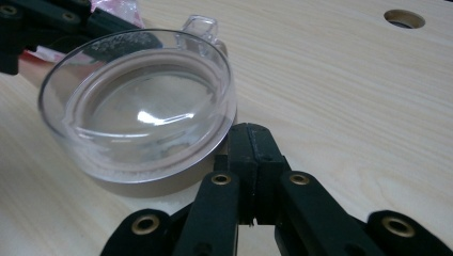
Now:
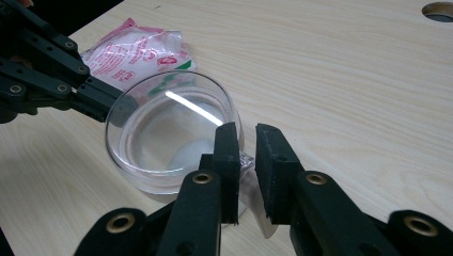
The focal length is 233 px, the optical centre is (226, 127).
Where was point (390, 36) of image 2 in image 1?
[355, 35]
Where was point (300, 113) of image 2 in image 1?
[261, 101]
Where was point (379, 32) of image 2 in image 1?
[345, 30]
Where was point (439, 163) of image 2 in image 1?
[394, 160]
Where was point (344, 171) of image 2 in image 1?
[302, 164]
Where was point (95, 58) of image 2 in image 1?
hidden
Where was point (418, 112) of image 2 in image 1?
[377, 109]
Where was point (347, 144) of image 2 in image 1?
[307, 136]
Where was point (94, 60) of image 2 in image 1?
hidden
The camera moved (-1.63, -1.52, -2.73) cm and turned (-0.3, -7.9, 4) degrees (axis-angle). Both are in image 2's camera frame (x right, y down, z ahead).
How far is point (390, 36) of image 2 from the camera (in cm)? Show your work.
In image 1: (355, 35)
Lens distortion: small
Corrected for the turn = (355, 35) rotated by (0.3, 7.9, -4) degrees = (393, 14)
Disparity in y = 14 - 36 = -22 px
Pixels from centre = 14 - 127 = -113 px
Depth = (focal length * move down - pixels from centre * move ahead) / disparity = (233 * (-1.52) - (-113) * (-2.73)) / (-22) = (-354.16 - 308.49) / (-22) = -662.65 / (-22) = 30.1 cm
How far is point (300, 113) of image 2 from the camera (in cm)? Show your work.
In image 1: (261, 101)
Lens distortion: small
Corrected for the turn = (261, 101) rotated by (0.3, 7.9, -4) degrees = (293, 95)
Disparity in y = 95 - 113 = -18 px
Pixels from centre = 95 - 127 = -32 px
Depth = (focal length * move down - pixels from centre * move ahead) / disparity = (233 * (-1.52) - (-32) * (-2.73)) / (-18) = (-354.16 - 87.36) / (-18) = -441.52 / (-18) = 24.5 cm
